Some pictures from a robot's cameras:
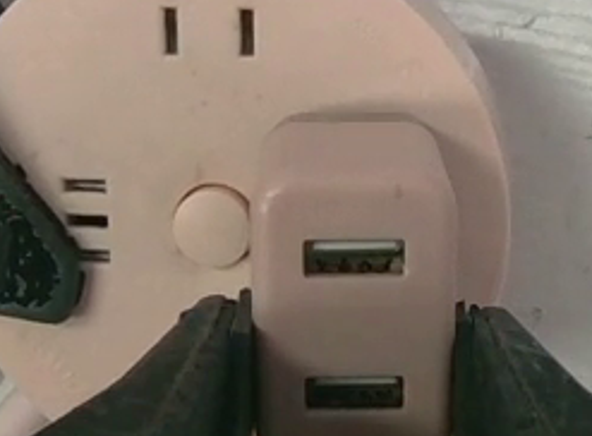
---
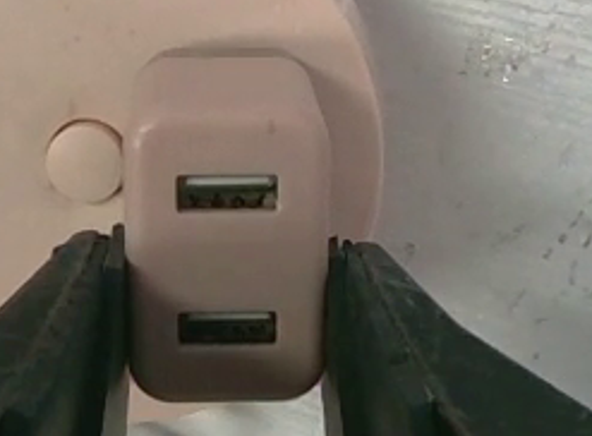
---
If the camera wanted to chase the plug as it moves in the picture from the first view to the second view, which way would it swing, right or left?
Left
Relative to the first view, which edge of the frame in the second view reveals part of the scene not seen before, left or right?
Right
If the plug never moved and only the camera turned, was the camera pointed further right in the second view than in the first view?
Yes
